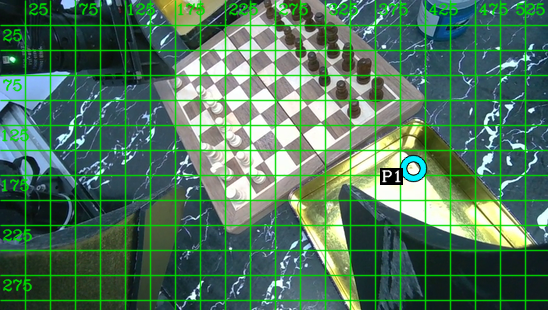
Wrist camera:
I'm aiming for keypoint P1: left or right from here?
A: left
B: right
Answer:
B: right
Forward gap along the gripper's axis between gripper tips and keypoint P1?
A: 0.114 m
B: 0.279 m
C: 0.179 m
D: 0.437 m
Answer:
A: 0.114 m
